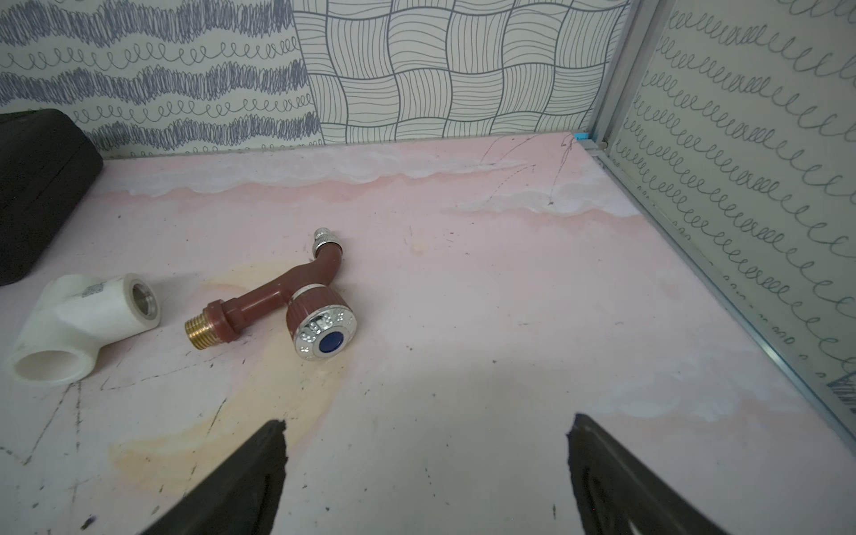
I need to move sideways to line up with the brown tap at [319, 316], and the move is 6.2 centimeters left.
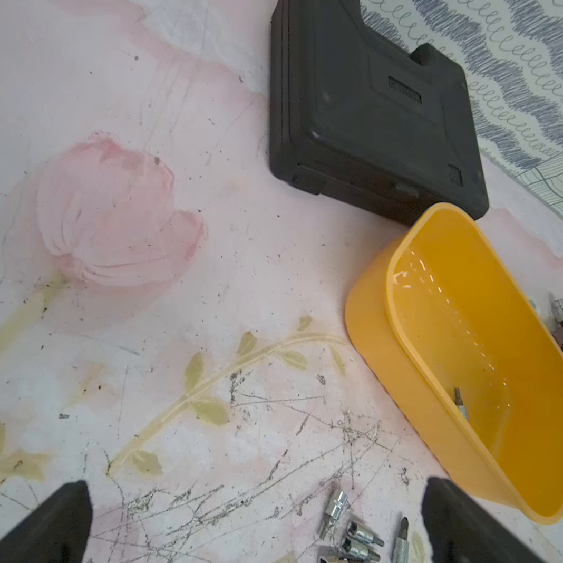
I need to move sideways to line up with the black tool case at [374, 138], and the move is 9.8 centimeters right.
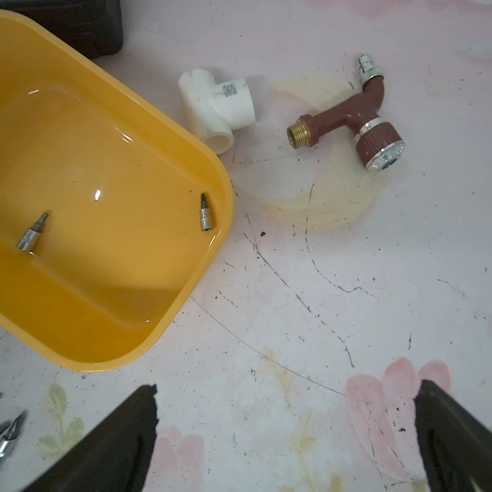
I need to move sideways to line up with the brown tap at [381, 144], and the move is 8.4 centimeters right.
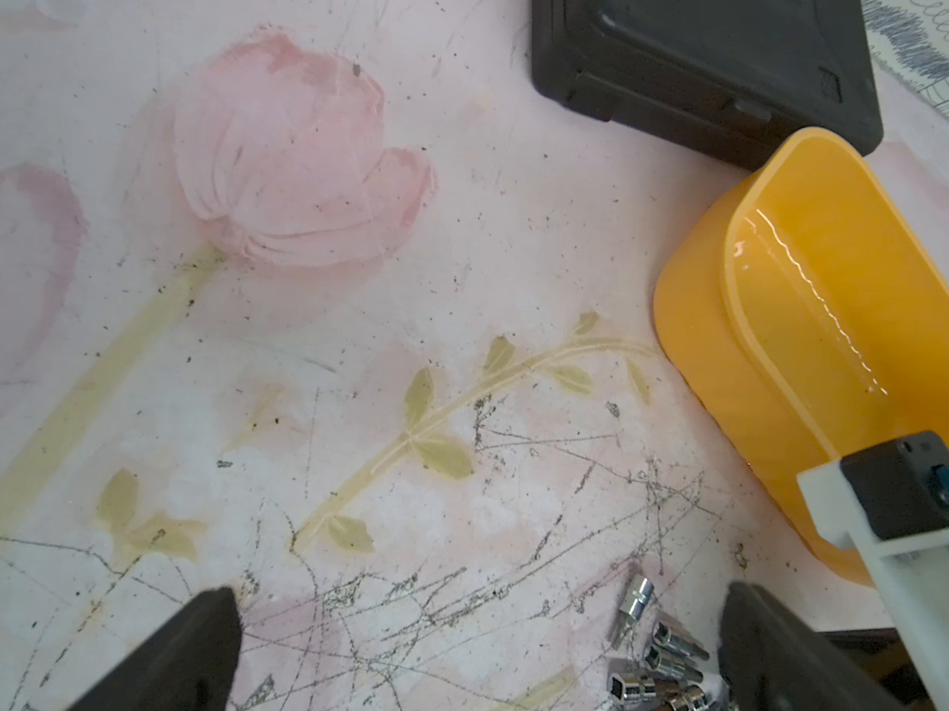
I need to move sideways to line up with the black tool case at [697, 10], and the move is 11.3 centimeters right.
